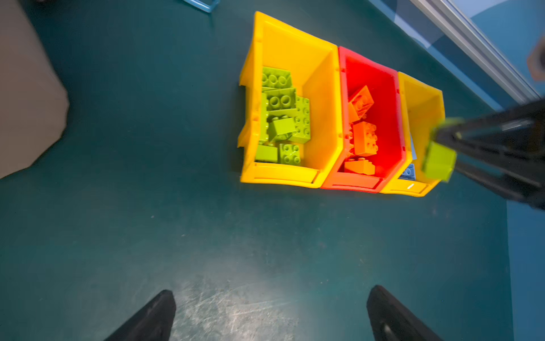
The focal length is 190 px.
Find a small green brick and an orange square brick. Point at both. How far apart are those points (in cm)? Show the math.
Small green brick: at (290, 155), depth: about 27.3 cm
Orange square brick: at (366, 147), depth: about 30.1 cm
Gap in the image plane: about 12.4 cm
Depth gap = 30.1 - 27.3 = 2.8 cm
Total distance = sqrt(gap in the image plane^2 + depth gap^2) = sqrt(12.4^2 + 2.8^2) = 12.7 cm
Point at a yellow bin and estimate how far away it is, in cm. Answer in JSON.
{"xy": [282, 47], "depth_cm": 25.5}
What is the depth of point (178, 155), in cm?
24.2
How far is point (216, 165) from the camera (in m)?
0.258
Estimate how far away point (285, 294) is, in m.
0.271
